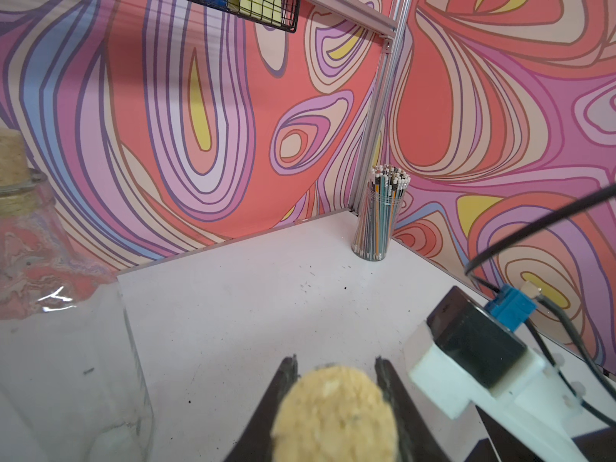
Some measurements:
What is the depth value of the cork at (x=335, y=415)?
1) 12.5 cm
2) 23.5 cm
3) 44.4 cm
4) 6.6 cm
4) 6.6 cm
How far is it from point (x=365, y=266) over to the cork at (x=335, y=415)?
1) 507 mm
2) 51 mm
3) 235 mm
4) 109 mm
1) 507 mm
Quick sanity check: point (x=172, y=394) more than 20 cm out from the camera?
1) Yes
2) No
1) Yes
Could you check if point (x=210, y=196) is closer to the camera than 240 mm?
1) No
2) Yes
1) No
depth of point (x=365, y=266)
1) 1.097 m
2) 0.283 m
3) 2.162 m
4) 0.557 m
4) 0.557 m
